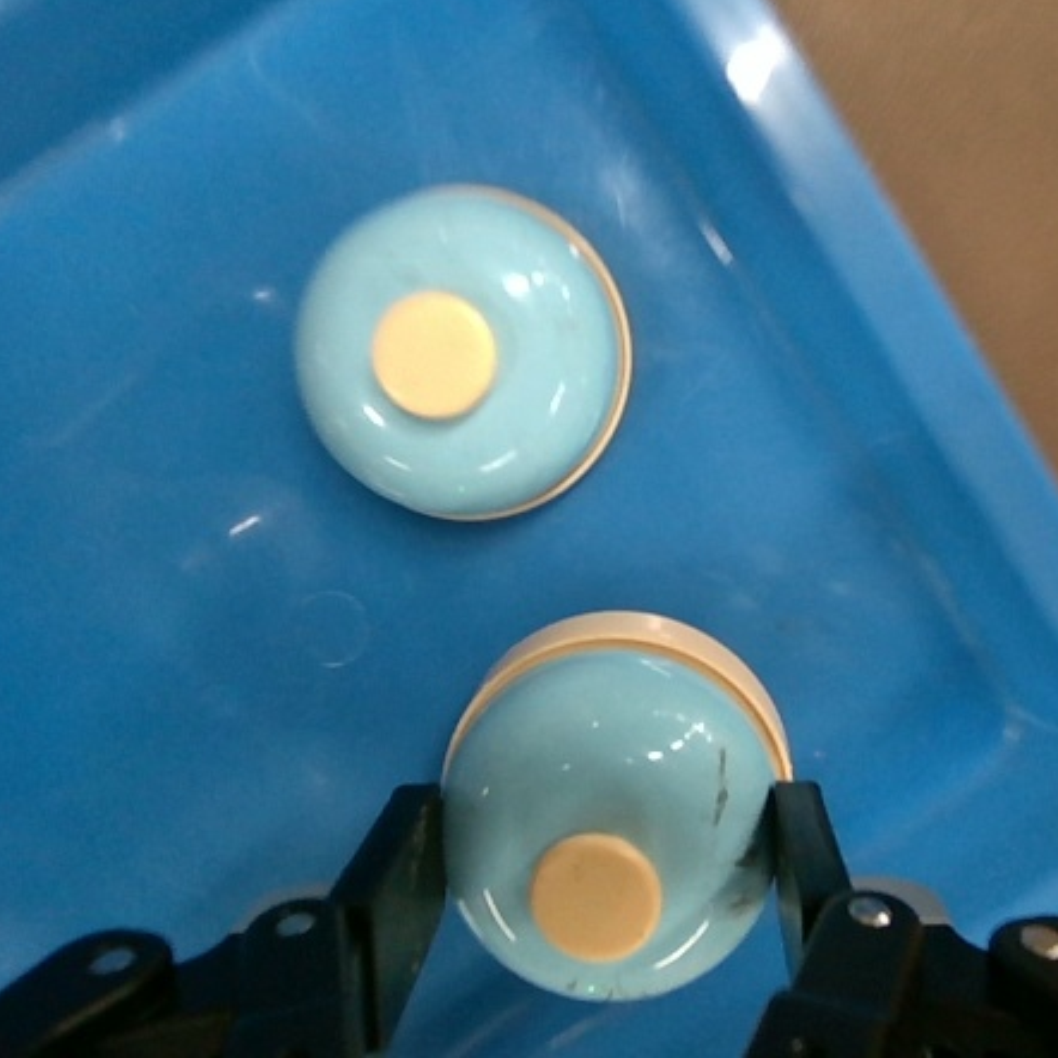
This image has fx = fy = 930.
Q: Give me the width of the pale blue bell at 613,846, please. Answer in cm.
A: Best guess: 5.3 centimeters.
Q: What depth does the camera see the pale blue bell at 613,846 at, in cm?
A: 13.6 centimeters or so.
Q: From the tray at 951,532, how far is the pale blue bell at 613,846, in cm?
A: It comes to 9.3 centimeters.
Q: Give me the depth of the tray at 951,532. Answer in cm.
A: About 18.7 centimeters.
